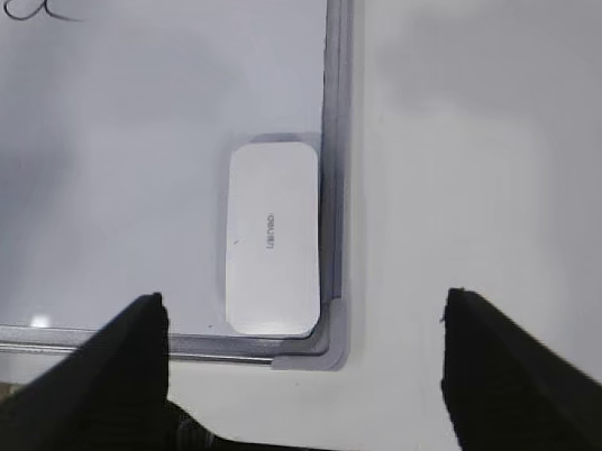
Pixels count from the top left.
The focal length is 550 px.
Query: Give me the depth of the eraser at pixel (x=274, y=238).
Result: 383mm
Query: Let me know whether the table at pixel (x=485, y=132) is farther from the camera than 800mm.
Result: no
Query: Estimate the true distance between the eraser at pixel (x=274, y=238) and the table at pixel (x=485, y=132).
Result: 172mm
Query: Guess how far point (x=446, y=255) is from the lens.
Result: 381mm
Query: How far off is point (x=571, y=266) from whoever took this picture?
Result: 368mm
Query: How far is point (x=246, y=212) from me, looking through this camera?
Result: 392mm
